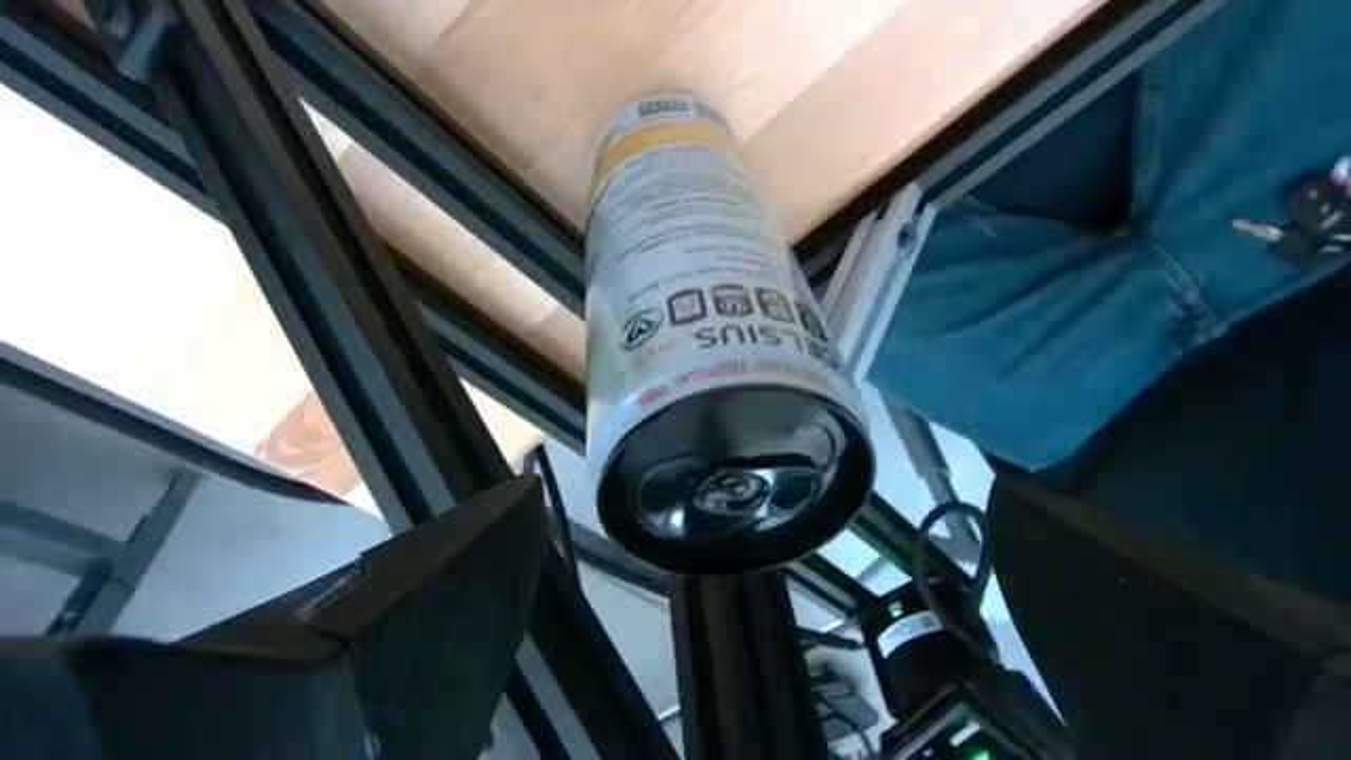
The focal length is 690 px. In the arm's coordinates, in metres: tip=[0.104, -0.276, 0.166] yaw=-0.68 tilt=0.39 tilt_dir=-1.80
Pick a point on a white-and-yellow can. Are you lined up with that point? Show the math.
White-and-yellow can: at (708, 317)
Going straight down, the gripper lands at: (718, 426)
Offset right in the picture ~ 0.002 m
Offset up in the picture ~ 0.009 m
Picture right, in the arm's axes = (cos(yaw), sin(yaw)) = (cos(-0.68), sin(-0.68)) = (0.778, -0.629)
Picture up, in the arm's axes = (-sin(yaw), cos(yaw)) = (0.629, 0.778)
Move = offset right * picture right + offset up * picture up = 0.002 * (0.778, -0.629) + 0.009 * (0.629, 0.778) = (0.007, 0.006) m
Goal = tip + move = (0.104, -0.276) + (0.007, 0.006) = (0.111, -0.270) m
Distance to move = sqrt(0.007**2 + 0.006**2) = 0.009 m
Lined up (within 0.02 m)? 0.009 < 0.02, so yes
